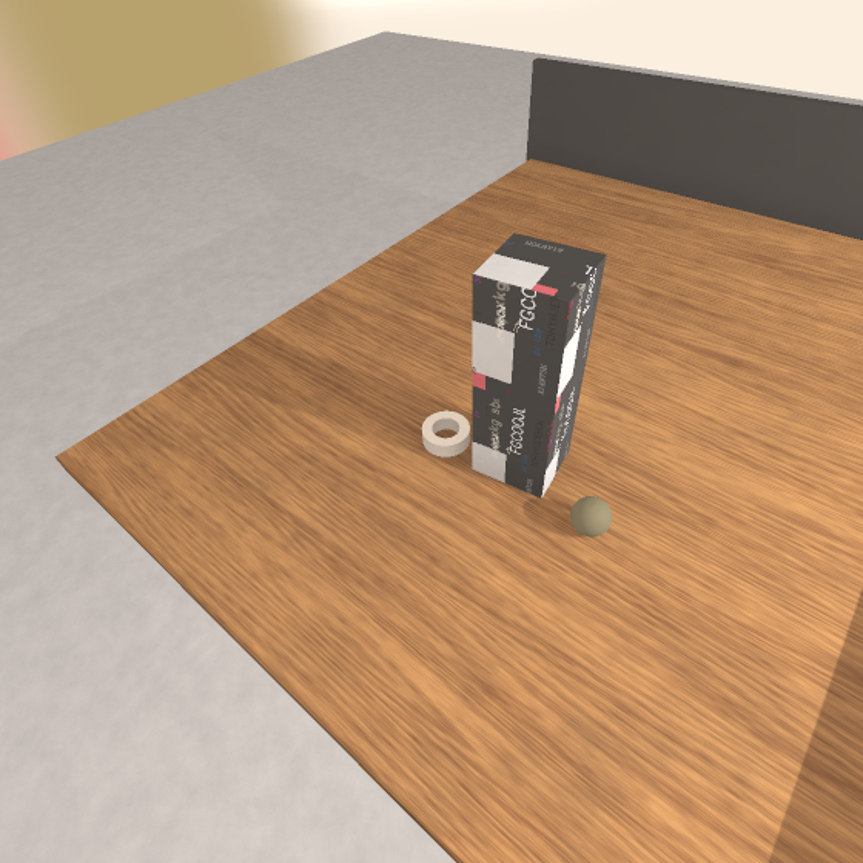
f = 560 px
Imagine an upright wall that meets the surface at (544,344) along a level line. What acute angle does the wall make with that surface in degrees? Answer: 0 degrees
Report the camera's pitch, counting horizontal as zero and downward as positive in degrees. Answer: 47 degrees
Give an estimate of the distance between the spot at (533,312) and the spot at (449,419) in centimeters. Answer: 24 cm
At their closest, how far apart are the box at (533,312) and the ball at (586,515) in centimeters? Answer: 4 cm
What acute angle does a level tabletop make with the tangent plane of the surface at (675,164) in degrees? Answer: 90 degrees
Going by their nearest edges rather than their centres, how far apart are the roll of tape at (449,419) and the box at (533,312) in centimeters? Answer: 2 cm
